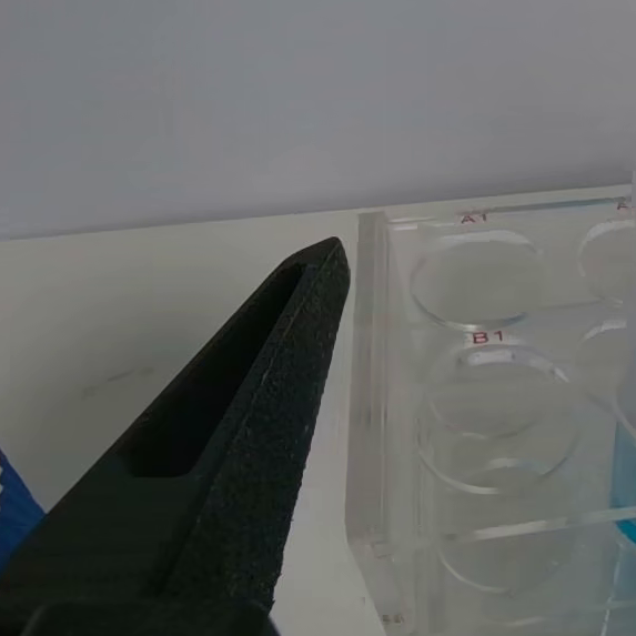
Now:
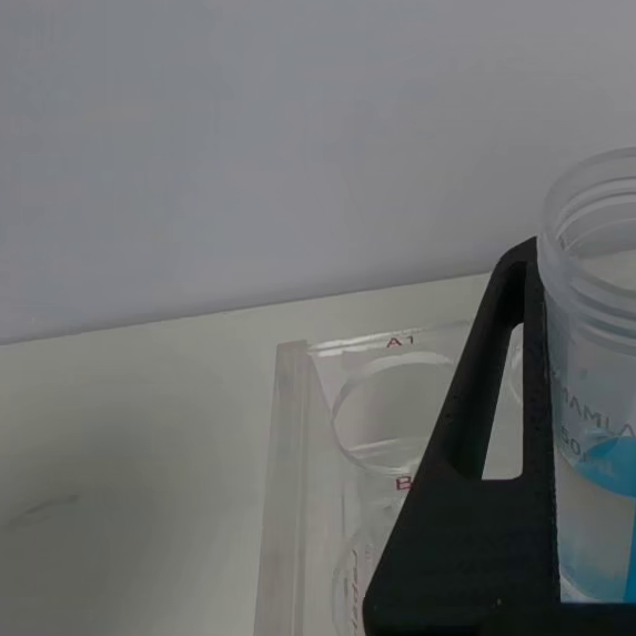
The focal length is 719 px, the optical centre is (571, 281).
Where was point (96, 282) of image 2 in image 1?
[168, 174]
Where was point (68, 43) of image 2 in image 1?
out of view
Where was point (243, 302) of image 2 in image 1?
[305, 203]
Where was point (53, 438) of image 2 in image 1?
[129, 316]
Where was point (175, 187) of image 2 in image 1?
[249, 81]
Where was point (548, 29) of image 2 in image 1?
out of view
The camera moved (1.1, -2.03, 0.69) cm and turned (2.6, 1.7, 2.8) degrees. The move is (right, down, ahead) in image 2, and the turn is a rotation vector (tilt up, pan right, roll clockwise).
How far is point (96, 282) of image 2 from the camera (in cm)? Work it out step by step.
In image 1: (168, 174)
Lens distortion: small
With the camera's turn undone = (168, 174) rotated by (-2.6, -1.7, -2.8) degrees = (138, 226)
Parallax in y = 226 − 282 = -56 px
Pixels from centre = 226 − 281 = -55 px
Depth = (focal length × move down − pixels from centre × move ahead) ÷ parallax = (719 × (-2.03) − (-55) × 0.69) ÷ (-56) = (-1459.57 − (-37.95)) ÷ (-56) = -1421.62 ÷ (-56) = 25.4 cm
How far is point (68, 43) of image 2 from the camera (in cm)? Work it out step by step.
In image 1: out of view, so can't triangulate
Depth by eye ≈ 20.0 cm
